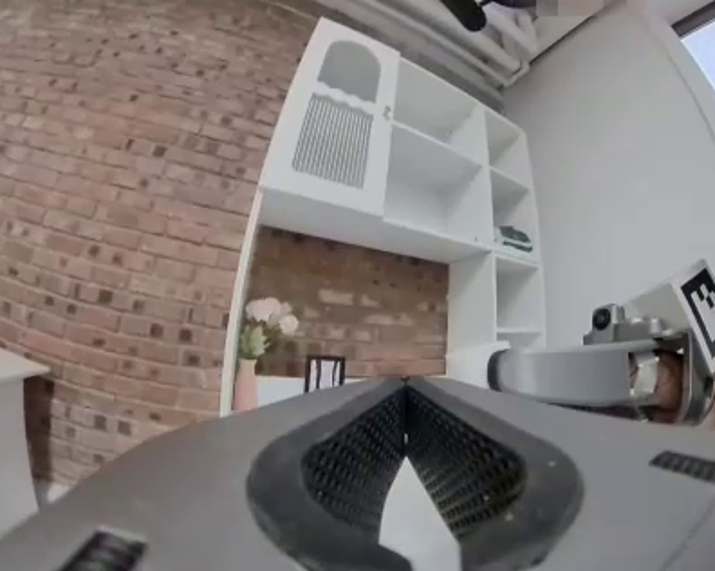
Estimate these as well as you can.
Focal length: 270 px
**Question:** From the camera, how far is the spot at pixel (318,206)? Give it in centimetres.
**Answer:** 65.1 cm.

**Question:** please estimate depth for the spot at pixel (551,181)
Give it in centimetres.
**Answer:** 119.4 cm.

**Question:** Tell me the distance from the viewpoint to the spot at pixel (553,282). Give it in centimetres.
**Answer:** 119.2 cm.

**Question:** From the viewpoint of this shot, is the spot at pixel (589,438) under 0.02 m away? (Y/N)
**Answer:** N.

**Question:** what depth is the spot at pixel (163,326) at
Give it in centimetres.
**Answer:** 75.4 cm.

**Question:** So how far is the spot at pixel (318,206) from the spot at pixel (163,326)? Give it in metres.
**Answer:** 0.583 m.

